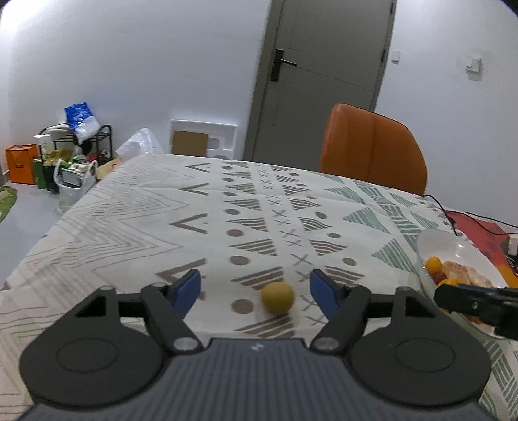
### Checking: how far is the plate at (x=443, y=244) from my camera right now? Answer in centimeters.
28.0 centimeters

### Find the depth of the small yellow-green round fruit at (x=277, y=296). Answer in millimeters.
183 millimeters

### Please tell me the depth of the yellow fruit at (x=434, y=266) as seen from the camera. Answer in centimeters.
24.1 centimeters

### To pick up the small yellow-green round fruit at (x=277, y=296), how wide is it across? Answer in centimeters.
2.6 centimeters

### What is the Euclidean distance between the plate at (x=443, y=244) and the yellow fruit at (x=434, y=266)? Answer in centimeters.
7.1 centimeters

